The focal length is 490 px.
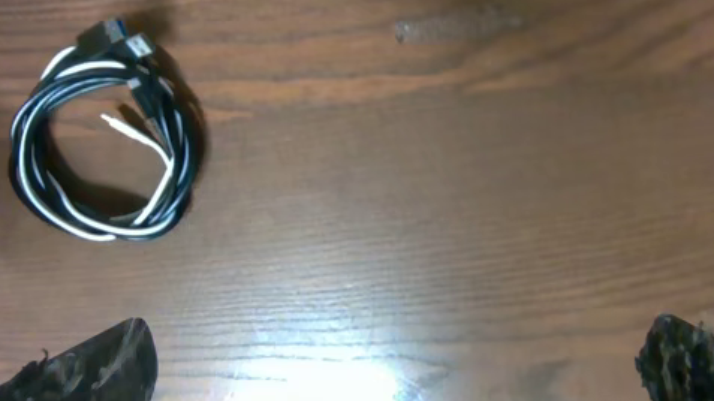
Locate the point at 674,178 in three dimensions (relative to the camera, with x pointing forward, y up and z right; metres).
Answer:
(0.294, 0.014, 0.202)

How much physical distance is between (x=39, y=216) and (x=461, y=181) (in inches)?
10.72

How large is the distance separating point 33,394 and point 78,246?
0.30 m

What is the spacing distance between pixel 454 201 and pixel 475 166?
0.085 feet

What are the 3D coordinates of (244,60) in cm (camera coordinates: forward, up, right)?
(32.3, 9.2, -7.3)

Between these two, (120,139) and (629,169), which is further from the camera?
(120,139)

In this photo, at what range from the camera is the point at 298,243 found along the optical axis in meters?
0.32

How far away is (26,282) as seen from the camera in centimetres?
34.5

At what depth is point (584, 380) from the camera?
12.01 inches

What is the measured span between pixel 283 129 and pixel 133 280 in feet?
0.47

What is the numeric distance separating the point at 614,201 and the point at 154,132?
0.995 ft

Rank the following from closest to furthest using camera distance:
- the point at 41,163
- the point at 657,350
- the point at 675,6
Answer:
the point at 657,350, the point at 675,6, the point at 41,163

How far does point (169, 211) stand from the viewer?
31.9 centimetres

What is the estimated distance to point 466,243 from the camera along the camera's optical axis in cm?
31.1

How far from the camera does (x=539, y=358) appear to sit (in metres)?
0.31

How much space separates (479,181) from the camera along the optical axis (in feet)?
1.01

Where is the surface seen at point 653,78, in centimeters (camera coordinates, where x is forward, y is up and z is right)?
(29.3, 7.8, 18.9)

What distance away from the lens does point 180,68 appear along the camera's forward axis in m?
0.33

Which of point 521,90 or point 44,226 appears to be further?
point 44,226

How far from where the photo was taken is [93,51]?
307mm

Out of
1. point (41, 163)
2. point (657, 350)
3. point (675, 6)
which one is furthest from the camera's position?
point (41, 163)

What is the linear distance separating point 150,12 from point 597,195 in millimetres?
317
